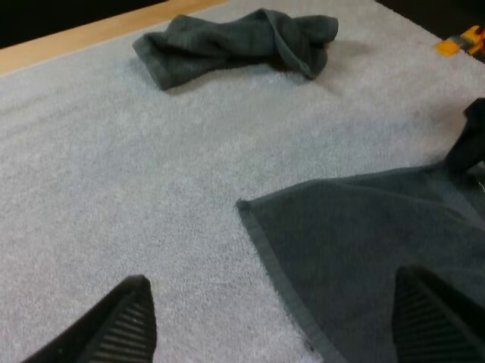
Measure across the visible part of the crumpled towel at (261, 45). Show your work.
Actual span: about 26.4 cm
Endpoints: (137, 54), (333, 40)
Apparent span = sqrt((333 - 137)^2 + (54 - 40)^2) = 196 px
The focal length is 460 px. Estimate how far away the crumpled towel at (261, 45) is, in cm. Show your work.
Distance = focal length * actual span / apparent span = 460 * 26.4 / 196 = 62.0 cm
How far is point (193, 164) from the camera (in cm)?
48.9
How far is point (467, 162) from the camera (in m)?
0.473
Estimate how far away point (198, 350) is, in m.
0.361
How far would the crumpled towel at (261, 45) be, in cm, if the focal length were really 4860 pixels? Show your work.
Distance = focal length * actual span / apparent span = 4860 * 26.4 / 196 = 654.6 cm
